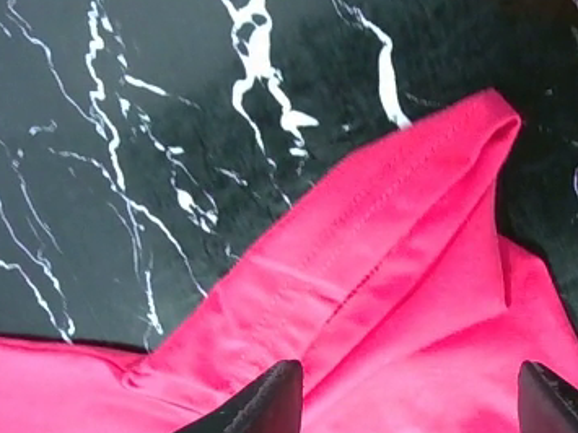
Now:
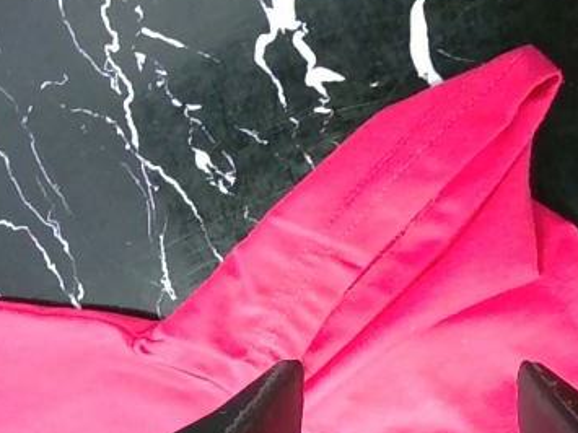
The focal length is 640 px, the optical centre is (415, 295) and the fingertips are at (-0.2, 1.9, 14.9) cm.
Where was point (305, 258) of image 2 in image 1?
[284, 293]
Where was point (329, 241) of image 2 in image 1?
[307, 277]
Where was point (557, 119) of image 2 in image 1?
[520, 158]
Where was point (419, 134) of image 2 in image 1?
[389, 174]
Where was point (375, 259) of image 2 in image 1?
[351, 293]
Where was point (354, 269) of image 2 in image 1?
[331, 303]
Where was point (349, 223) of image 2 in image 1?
[325, 260]
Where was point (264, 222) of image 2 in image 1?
[245, 259]
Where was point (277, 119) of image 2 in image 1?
[256, 161]
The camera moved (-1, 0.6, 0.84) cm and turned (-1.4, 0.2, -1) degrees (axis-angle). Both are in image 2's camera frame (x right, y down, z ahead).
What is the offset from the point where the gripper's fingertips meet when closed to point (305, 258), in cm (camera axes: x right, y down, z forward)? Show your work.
In image 1: (284, 293)
Lens distortion: small
Without the rotation = (284, 293) rotated by (1.4, -0.2, 1) degrees = (282, 275)
Parallax in x = 282 − 305 = -23 px
Pixels from centre = 282 − 415 = -133 px
Depth = (focal length × move right − pixels from centre × move ahead) / parallax = (640 × (-1) − (-133) × 0.84) / (-23) = (-640 − (-111.72)) / (-23) = -528.28 / (-23) = 23.0 cm
Right of the camera = (x − centre x) × depth / focal length = (305 − 415) × 23.0 / 640 = -4.0 cm
Down from the camera = (y − centre y) × depth / focal length = (258 − 295) × 23.0 / 640 = -1.3 cm
From the fingertips = (right, down, depth) − fingertips = (-4.0, -1.3, 23.0) − (-0.2, 1.9, 14.9) = (-3.8, -3.2, 8.1) cm
Would closing now pinch that exact spot? no
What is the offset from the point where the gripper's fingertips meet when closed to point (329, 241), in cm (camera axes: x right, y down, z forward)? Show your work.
In image 1: (307, 277)
Lens distortion: small
Without the rotation = (307, 277) rotated by (1.4, -0.2, 1) degrees = (305, 259)
Parallax in x = 305 − 329 = -24 px
Pixels from centre = 305 − 415 = -110 px
Depth = (focal length × move right − pixels from centre × move ahead) / parallax = (640 × (-1) − (-110) × 0.84) / (-24) = (-640 − (-92.4)) / (-24) = -547.6 / (-24) = 22.8 cm
Right of the camera = (x − centre x) × depth / focal length = (329 − 415) × 22.8 / 640 = -3.1 cm
Down from the camera = (y − centre y) × depth / focal length = (241 − 295) × 22.8 / 640 = -1.9 cm
From the fingertips = (right, down, depth) − fingertips = (-3.1, -1.9, 22.8) − (-0.2, 1.9, 14.9) = (-2.9, -3.8, 7.9) cm
Would closing now pinch that exact spot? no
